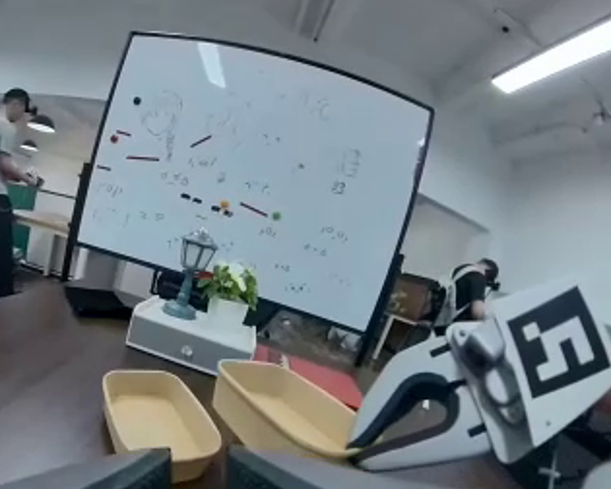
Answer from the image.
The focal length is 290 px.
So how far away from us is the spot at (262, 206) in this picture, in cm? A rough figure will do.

~104 cm

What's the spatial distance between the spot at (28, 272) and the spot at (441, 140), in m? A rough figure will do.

~5.07 m

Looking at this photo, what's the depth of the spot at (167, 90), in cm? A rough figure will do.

~97 cm

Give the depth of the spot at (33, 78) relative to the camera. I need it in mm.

~2410 mm

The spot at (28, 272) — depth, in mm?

~2262 mm

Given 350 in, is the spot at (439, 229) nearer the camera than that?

Yes

